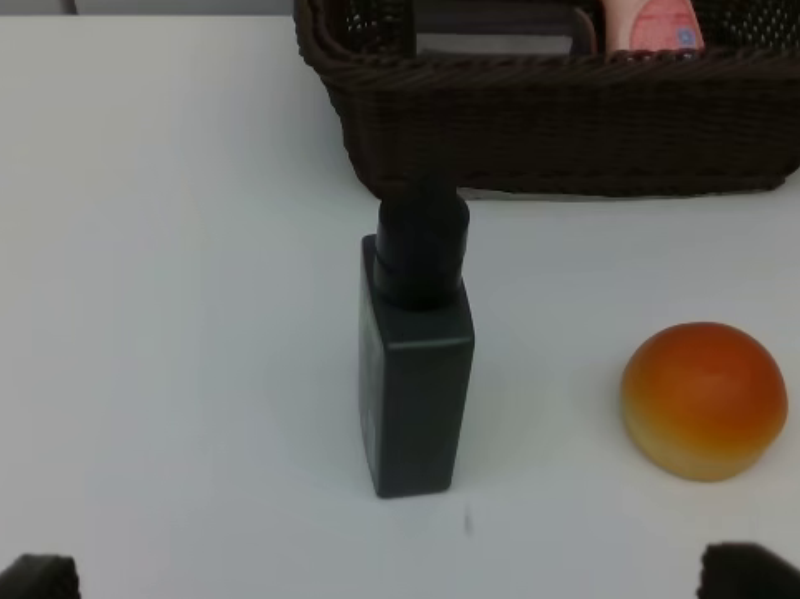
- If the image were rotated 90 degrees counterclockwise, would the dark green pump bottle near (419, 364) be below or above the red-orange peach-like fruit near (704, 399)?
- below
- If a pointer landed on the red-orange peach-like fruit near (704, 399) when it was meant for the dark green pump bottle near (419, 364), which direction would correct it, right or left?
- left
